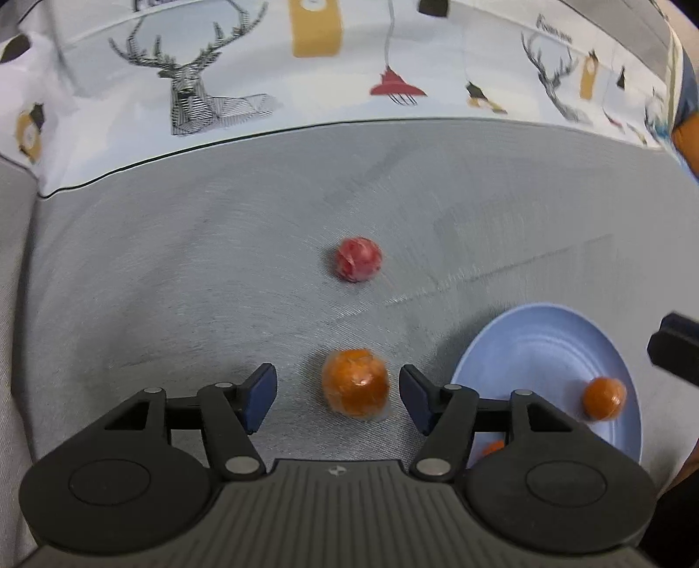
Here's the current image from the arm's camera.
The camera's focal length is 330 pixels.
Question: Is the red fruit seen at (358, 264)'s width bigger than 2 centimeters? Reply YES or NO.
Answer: YES.

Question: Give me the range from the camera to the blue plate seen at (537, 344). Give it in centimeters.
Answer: I'd say 21.5 centimeters.

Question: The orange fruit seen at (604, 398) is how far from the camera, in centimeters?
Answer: 17.7 centimeters, roughly.

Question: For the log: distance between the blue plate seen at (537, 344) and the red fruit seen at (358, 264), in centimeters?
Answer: approx 14.9 centimeters

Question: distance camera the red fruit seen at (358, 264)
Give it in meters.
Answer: The depth is 0.217 meters.

